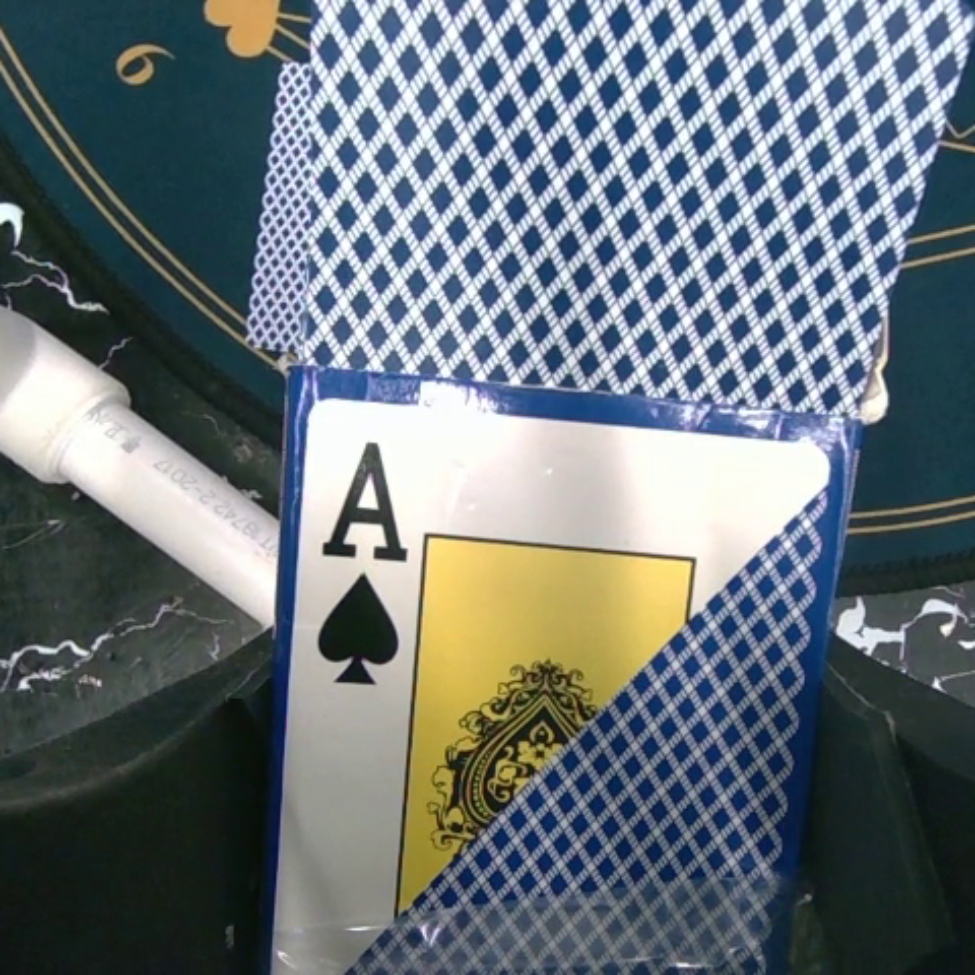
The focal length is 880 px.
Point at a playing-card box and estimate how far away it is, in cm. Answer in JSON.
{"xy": [559, 549], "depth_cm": 9.7}
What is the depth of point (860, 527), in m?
0.27
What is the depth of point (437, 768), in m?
0.10
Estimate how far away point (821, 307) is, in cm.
9.2
